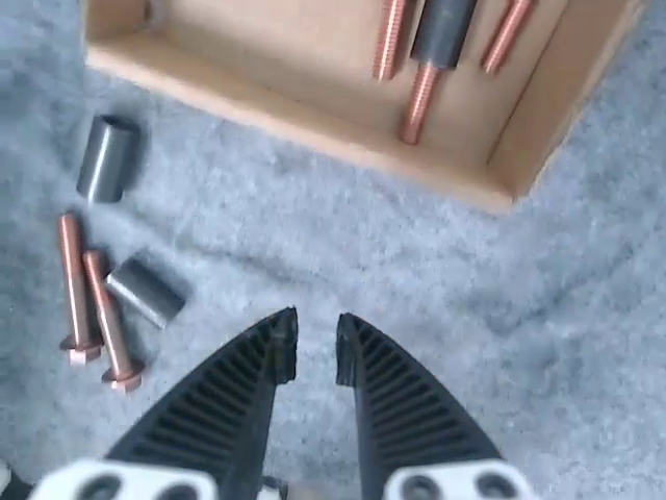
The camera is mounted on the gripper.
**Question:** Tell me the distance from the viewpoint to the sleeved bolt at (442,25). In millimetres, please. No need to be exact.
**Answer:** 169mm.

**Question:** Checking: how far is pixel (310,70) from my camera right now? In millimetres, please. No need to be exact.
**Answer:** 189mm.

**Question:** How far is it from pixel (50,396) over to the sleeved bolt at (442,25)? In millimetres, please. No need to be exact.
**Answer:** 261mm.

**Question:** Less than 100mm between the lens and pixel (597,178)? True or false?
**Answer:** False.

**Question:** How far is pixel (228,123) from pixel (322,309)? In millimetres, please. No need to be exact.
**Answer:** 96mm.

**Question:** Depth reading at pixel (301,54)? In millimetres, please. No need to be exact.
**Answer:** 187mm.

